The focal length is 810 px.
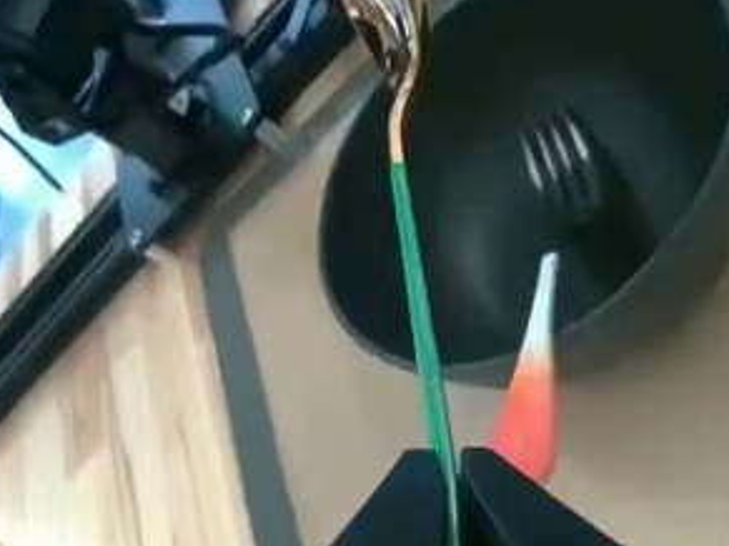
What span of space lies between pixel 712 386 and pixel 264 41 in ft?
1.20

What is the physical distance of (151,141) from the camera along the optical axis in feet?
1.64

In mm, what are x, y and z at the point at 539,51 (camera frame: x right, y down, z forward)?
(65, -81, 305)

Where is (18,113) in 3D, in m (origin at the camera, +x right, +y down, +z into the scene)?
(-0.190, -0.086, 0.458)

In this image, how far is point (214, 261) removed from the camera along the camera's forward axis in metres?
0.49

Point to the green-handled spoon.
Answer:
(407, 219)

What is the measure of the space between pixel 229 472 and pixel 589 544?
1.122 feet

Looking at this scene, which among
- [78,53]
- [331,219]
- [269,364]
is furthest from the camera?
[78,53]

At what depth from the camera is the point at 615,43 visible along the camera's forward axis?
285 millimetres

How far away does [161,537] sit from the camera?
41.0 centimetres

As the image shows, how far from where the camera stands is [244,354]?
16.84 inches

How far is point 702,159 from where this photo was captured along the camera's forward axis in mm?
268

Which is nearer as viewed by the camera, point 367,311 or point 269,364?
point 367,311

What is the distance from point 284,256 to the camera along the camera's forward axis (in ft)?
1.45

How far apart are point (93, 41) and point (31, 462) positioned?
0.906 ft

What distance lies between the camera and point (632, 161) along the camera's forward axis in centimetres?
29.2

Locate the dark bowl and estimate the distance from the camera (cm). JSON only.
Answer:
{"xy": [650, 118], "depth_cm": 28.6}

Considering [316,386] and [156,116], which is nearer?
[316,386]

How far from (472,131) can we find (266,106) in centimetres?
20.6
